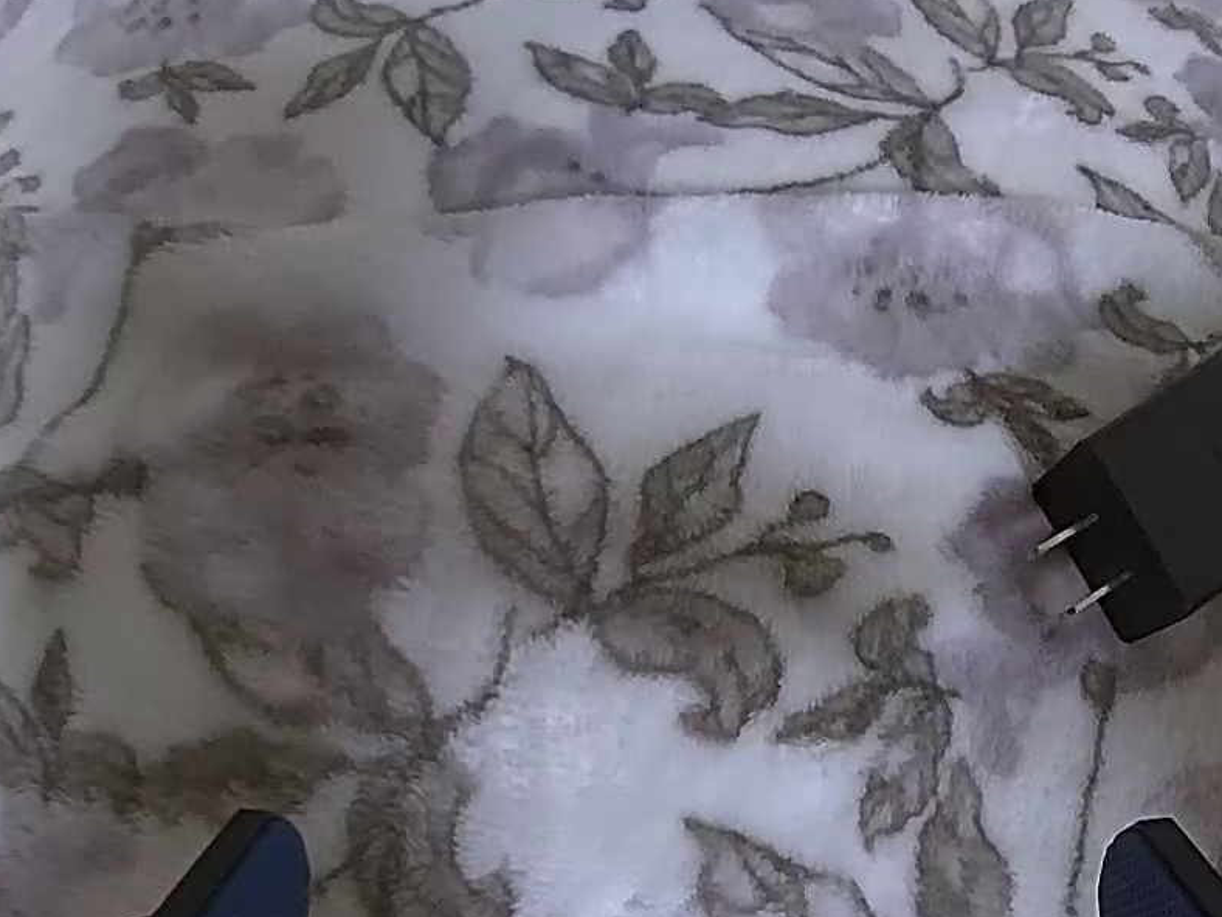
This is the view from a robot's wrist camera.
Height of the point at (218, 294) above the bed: 0 mm
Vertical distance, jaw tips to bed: 23 mm
